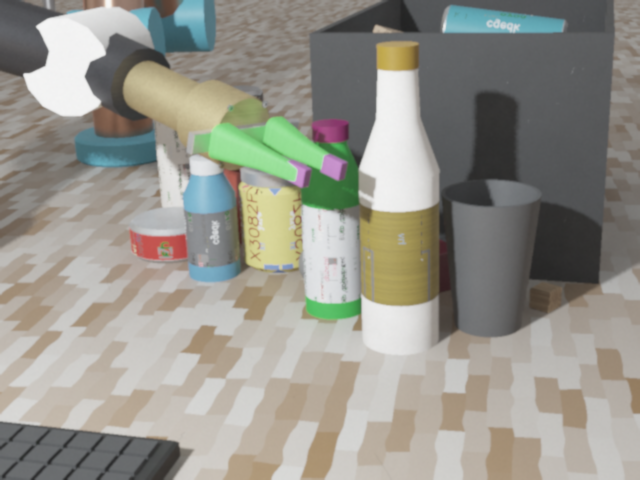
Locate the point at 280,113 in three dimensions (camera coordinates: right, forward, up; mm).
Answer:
(-67, 1612, 214)

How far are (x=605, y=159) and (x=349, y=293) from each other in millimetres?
247

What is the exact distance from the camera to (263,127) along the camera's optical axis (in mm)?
696

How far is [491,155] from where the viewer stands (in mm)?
839

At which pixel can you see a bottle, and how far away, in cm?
(332, 230), 77.2 cm

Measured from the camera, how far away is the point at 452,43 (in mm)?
816

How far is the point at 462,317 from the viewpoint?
2.493ft

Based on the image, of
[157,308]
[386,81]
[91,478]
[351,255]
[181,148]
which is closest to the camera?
[91,478]

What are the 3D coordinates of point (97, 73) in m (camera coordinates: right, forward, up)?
(-0.174, 0.748, 0.130)

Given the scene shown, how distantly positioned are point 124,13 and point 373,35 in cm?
21.5

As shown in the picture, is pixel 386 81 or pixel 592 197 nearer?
pixel 386 81

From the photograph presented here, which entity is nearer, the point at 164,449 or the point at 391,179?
the point at 164,449

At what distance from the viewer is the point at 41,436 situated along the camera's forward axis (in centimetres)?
60.3

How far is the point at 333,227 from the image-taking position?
771mm

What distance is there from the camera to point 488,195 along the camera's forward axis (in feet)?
2.556

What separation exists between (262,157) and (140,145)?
0.692 meters

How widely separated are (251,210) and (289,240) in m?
0.045

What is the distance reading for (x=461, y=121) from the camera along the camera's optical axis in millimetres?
836
